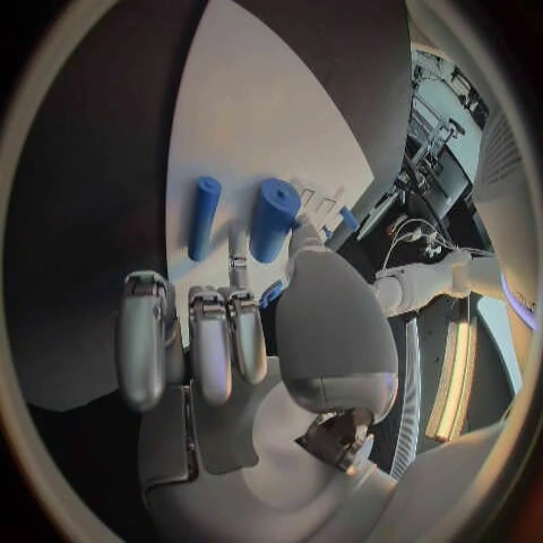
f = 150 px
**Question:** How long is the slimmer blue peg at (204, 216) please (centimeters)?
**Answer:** 4.8 centimeters

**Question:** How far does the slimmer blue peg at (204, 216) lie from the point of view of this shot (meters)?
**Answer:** 0.080 meters

